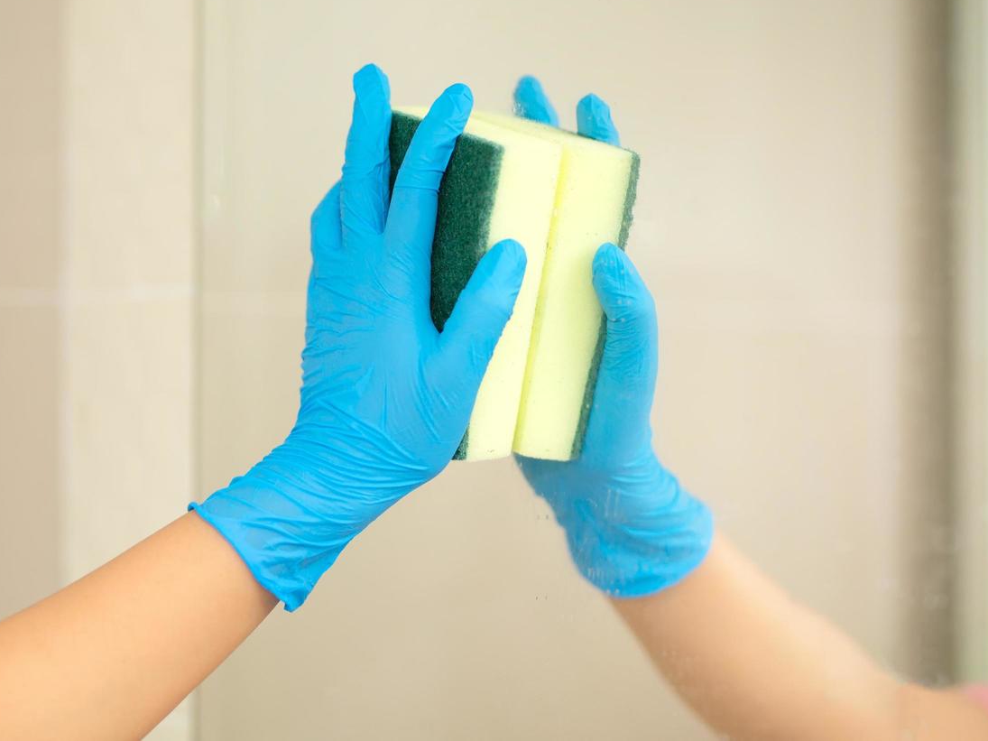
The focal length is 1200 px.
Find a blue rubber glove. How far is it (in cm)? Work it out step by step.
Location: (369, 354)
Opposite edges: (293, 606), (456, 85)
Size in the image = sqrt((456 - 293)**2 + (606 - 85)**2) = 546 px
True size ~ 20.5 cm
Distance from the camera = focal length * true size / size in the image = 1200 * 20.5 / 546 = 45.1 cm
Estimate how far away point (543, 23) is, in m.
0.48
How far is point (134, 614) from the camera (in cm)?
42.2
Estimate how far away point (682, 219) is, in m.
0.45
